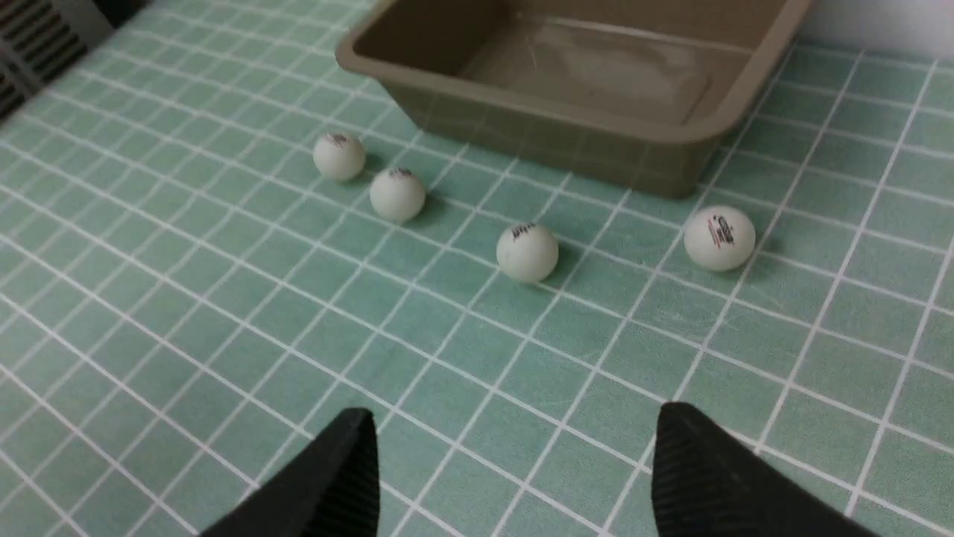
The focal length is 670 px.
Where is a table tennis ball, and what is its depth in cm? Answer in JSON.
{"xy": [720, 230], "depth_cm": 39.0}
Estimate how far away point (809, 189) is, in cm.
44.1
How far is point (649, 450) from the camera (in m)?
0.360
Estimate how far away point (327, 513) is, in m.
0.090
